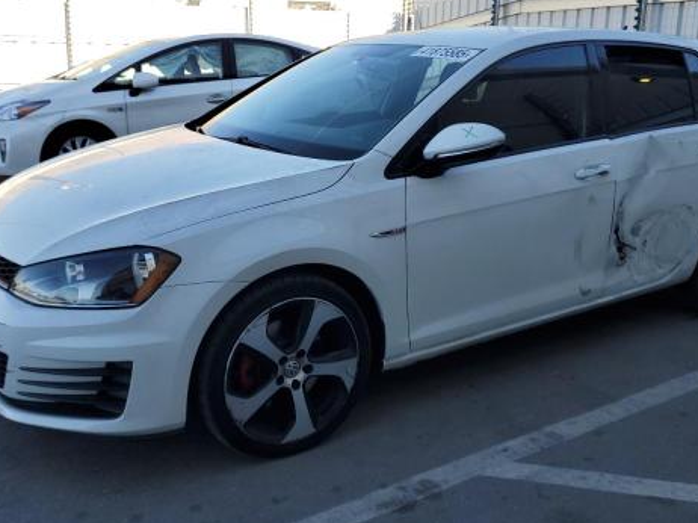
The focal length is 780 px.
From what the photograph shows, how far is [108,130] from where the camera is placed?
7.52 meters

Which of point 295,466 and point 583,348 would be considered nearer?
point 295,466

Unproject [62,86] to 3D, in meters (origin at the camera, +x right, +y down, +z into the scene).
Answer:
(-2.77, -1.69, 7.43)

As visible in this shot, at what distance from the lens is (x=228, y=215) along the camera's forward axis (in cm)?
275

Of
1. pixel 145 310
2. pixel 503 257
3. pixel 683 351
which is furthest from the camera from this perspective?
pixel 683 351

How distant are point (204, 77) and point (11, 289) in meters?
5.47

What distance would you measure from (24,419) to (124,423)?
1.18 ft

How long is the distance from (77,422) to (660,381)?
2.67m

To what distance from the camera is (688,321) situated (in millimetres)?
4546

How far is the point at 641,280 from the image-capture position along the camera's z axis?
4056 millimetres

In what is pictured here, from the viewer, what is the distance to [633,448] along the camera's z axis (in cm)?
318

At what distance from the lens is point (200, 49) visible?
781cm

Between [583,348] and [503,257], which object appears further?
[583,348]

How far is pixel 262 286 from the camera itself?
280 centimetres

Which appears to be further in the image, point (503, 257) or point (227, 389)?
point (503, 257)

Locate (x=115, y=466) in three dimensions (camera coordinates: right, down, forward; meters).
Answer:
(-0.89, 0.78, 3.01)

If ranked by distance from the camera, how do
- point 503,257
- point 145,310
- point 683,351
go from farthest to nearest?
point 683,351
point 503,257
point 145,310

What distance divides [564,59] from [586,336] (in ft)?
5.02

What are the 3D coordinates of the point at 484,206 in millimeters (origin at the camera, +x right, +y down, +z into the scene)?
(575, -236, 3307)

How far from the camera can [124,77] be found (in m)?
7.55

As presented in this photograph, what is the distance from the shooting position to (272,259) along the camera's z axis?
2762mm

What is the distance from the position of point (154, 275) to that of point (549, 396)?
76.8 inches

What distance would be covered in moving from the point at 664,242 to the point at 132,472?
285 centimetres
